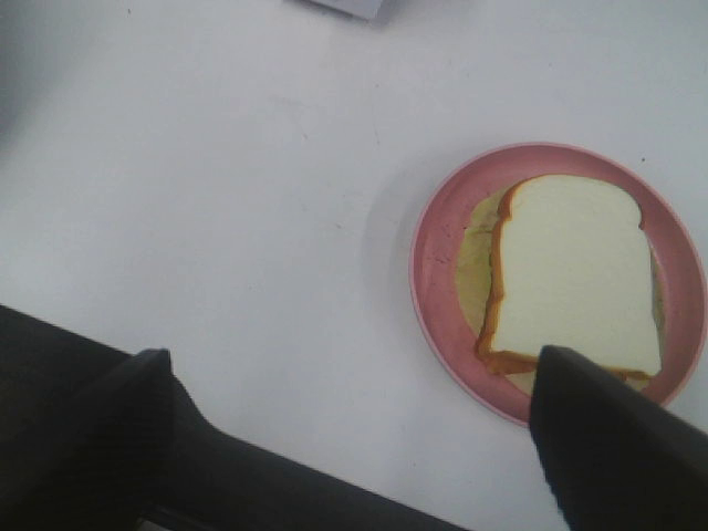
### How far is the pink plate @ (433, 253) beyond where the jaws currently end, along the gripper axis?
11.1 in

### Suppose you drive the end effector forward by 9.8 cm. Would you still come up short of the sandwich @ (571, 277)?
Yes

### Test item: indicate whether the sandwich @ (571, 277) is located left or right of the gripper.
Right

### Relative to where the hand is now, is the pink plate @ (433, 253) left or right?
Right

